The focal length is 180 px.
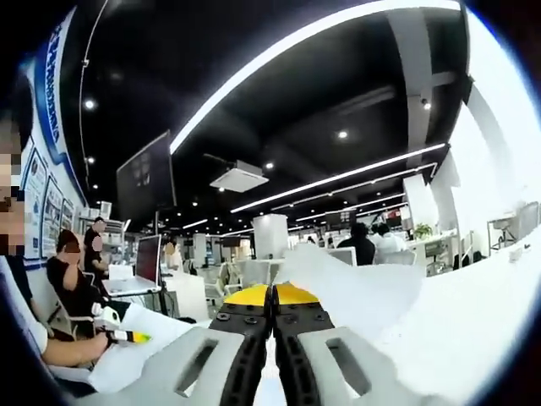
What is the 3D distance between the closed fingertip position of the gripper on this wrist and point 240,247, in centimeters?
548.1

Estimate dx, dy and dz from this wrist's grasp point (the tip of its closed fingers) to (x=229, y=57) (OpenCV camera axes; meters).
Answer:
(-0.465, -1.685, 1.284)

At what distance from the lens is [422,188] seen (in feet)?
12.976

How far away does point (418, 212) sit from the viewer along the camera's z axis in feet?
13.097

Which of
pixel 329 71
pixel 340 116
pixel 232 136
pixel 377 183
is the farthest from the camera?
pixel 377 183

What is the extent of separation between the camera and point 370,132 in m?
2.701

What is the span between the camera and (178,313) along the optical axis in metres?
1.574

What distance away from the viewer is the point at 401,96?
5.593 ft

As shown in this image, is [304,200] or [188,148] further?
[304,200]

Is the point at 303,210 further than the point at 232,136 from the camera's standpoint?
Yes

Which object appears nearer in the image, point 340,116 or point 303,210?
point 340,116

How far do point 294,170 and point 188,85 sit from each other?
9.918 feet

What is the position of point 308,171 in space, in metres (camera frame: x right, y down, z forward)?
(0.899, -0.825, 4.190)

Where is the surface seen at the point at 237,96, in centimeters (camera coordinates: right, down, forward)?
(-44.9, -144.5, 202.6)

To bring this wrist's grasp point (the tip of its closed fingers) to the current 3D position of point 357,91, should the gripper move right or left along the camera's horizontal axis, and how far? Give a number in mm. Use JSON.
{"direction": "right", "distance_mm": 1175}

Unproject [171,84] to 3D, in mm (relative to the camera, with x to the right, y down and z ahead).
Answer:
(-1244, -1514, 1578)

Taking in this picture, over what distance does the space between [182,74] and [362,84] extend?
2.276 meters

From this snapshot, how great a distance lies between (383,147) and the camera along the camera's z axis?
3116 mm

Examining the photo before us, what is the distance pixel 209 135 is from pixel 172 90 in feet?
3.657

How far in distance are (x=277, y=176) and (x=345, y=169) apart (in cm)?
172.3

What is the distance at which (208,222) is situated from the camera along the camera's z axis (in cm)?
551.9

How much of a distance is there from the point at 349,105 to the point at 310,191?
325.0 cm

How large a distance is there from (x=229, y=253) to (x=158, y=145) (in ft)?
15.707

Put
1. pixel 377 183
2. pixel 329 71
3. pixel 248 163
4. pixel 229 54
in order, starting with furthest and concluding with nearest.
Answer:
1. pixel 377 183
2. pixel 248 163
3. pixel 329 71
4. pixel 229 54

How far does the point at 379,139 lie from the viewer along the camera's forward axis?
9.475 feet

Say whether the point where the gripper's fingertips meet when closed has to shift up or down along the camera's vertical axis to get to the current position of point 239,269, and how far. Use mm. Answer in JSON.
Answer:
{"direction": "down", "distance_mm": 949}

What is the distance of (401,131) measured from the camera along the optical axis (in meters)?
2.495
